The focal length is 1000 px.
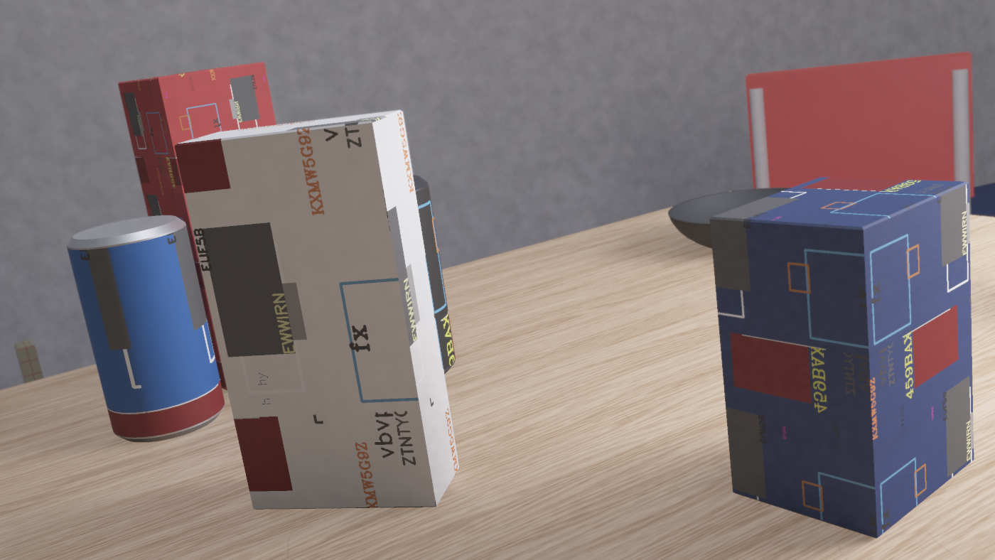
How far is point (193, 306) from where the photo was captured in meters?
0.581

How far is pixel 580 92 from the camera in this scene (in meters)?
3.859

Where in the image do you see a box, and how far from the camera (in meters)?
[323, 311], 0.438 meters

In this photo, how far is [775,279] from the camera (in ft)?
1.252

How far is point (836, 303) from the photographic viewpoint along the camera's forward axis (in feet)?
1.194

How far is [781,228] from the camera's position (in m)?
0.373

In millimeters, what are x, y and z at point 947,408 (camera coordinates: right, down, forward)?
(181, 52, 404)

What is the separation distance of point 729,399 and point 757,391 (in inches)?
0.61

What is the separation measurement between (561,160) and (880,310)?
356.1 cm

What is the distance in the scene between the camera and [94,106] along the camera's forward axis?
3313mm

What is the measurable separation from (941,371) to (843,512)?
6.9 cm

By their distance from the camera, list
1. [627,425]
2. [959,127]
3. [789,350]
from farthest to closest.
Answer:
[959,127] > [627,425] > [789,350]

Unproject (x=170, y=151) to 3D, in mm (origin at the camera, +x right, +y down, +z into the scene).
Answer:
(-201, -79, 616)

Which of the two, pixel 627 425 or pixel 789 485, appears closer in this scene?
pixel 789 485

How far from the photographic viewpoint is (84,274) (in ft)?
1.826

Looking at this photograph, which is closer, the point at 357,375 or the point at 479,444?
the point at 357,375

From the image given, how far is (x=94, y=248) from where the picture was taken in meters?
0.548

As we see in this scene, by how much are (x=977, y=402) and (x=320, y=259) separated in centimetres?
31.8
